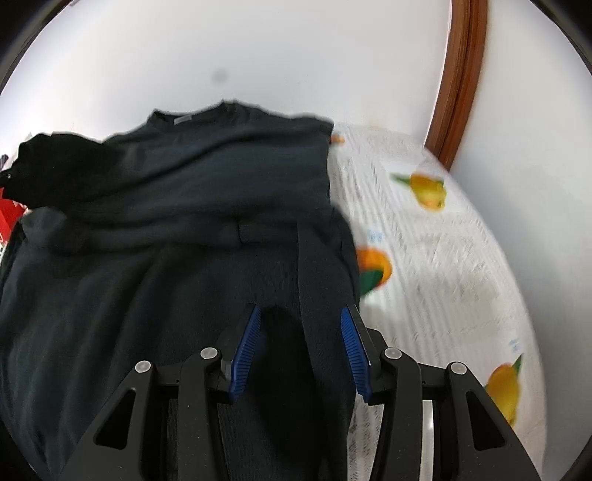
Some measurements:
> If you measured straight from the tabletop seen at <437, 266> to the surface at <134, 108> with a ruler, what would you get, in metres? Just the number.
0.625
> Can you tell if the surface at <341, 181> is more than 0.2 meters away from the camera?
yes
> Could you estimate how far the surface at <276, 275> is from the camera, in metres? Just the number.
0.156
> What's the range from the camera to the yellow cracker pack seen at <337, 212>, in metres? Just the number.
no yellow cracker pack in view
